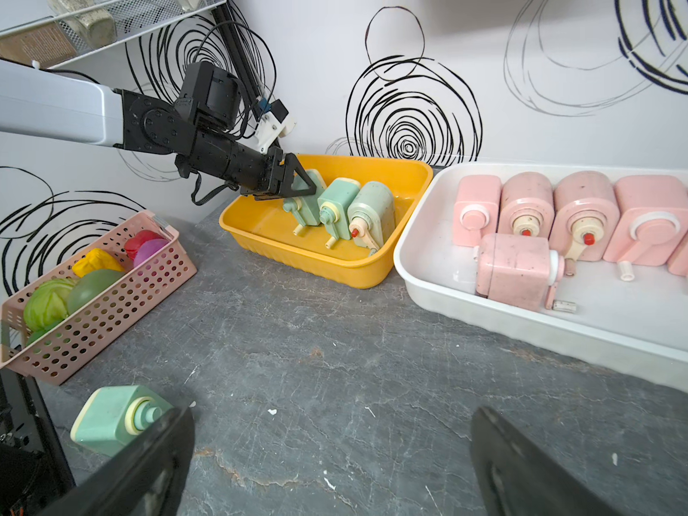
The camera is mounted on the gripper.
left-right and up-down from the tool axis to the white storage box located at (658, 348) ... right: 25.1 cm / down: 6.9 cm
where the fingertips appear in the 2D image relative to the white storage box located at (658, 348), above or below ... below
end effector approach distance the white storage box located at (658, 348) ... 10.8 cm
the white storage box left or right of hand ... right
